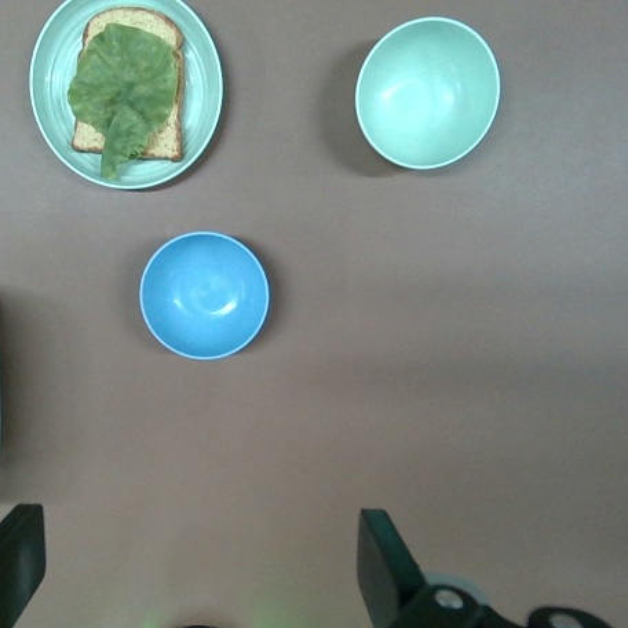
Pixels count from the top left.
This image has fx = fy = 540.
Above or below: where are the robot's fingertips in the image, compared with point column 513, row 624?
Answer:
In the image, the robot's fingertips are above point column 513, row 624.
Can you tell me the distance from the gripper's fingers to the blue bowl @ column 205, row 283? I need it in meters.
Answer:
The blue bowl @ column 205, row 283 is 0.444 m away.
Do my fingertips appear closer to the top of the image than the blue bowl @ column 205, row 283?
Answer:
No.
